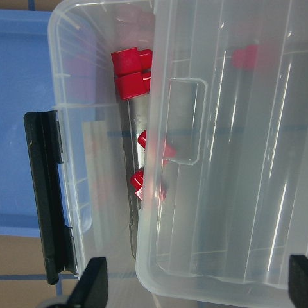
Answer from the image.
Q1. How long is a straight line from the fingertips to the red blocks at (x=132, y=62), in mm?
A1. The gap is 318 mm.

